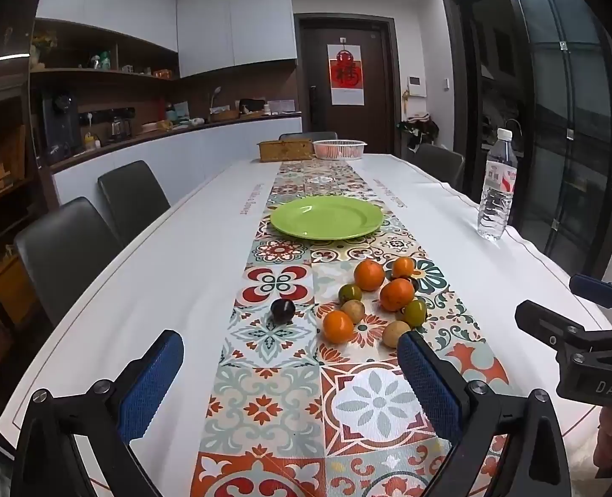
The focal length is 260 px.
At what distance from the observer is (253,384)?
0.206 meters

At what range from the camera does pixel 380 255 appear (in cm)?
39.2

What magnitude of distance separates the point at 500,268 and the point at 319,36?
263.9cm

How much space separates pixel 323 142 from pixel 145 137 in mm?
990

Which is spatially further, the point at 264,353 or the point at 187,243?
the point at 187,243

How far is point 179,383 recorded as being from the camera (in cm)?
20.1

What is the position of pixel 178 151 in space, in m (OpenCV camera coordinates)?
(-0.871, -0.684, 1.562)

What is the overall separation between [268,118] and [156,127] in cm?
90.1

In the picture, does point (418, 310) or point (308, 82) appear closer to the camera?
point (418, 310)

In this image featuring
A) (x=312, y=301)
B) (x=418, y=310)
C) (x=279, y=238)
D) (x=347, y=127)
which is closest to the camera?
(x=418, y=310)

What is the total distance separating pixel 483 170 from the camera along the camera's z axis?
1.778 metres

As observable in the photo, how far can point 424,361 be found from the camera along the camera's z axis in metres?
0.081

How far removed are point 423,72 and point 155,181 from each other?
248.4 cm

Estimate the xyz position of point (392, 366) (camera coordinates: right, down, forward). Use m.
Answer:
(0.082, 0.108, 0.216)

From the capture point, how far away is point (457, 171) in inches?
29.09

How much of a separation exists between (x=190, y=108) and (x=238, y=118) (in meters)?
0.552

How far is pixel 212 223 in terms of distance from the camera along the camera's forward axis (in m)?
0.543

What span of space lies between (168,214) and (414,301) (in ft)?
2.027

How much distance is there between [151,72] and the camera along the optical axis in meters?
1.564

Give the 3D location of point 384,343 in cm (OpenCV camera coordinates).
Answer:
(8.0, 9.5, 24.1)

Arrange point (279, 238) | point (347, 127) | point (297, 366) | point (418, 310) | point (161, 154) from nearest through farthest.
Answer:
point (297, 366)
point (418, 310)
point (279, 238)
point (161, 154)
point (347, 127)

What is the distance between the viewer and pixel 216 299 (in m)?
0.314

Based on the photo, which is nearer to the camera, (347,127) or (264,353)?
(264,353)
